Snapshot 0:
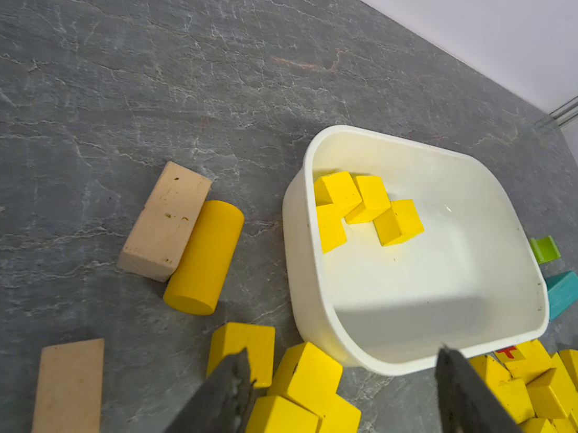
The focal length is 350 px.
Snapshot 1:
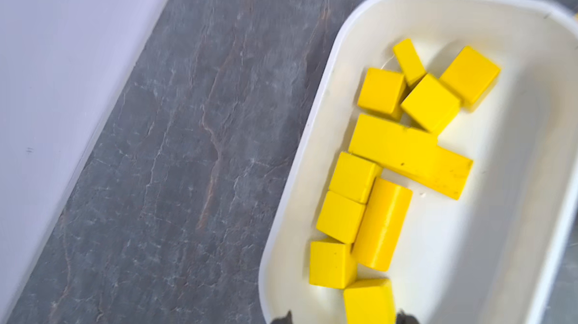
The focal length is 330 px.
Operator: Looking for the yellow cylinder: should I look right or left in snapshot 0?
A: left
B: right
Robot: A
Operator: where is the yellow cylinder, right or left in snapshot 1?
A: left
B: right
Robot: B
